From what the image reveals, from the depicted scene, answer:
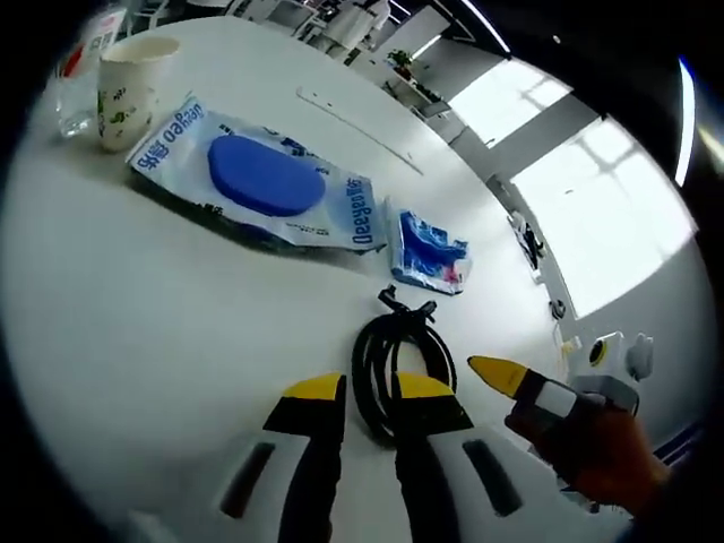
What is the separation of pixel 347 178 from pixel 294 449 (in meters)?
0.232

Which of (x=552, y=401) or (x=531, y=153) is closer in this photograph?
(x=552, y=401)

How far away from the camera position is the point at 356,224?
0.199 metres

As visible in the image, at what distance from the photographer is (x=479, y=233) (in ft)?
1.750

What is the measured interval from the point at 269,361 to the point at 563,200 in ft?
9.112

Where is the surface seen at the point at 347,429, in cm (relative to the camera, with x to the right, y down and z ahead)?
(-1.4, 10.2, 12.8)

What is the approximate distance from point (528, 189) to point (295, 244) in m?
2.851

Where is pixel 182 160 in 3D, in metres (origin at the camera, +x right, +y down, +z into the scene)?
(-0.139, -0.081, 0.123)

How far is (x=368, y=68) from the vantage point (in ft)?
7.050

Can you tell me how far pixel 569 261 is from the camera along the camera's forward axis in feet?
5.537

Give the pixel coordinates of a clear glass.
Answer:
(72,93)

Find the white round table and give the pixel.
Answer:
(125, 317)

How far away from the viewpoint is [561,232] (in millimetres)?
1790

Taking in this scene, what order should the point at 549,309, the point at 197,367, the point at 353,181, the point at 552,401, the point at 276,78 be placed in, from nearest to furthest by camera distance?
the point at 197,367, the point at 552,401, the point at 353,181, the point at 276,78, the point at 549,309

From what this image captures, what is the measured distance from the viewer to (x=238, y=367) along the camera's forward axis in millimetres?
107

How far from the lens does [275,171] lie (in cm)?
17.4

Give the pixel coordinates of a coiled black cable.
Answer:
[397,360]

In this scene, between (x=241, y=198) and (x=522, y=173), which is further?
(x=522, y=173)

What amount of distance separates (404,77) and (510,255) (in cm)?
319.8

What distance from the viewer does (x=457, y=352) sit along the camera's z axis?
0.806 ft

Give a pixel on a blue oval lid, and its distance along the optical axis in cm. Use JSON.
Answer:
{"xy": [259, 181], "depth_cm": 15.8}
